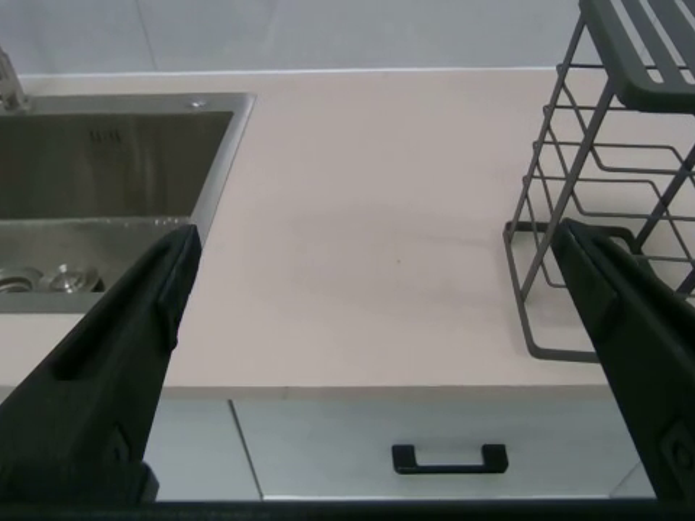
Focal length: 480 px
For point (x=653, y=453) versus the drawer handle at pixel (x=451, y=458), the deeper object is the drawer handle at pixel (x=451, y=458).
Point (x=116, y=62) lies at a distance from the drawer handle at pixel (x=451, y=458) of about 73.4cm.
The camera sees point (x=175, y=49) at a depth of 72.6cm.
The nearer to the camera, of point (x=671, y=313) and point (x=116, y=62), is point (x=671, y=313).
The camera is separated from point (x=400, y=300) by 39.1cm.
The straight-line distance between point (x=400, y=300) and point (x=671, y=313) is 29.6cm.
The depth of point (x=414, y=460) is 42.3cm.
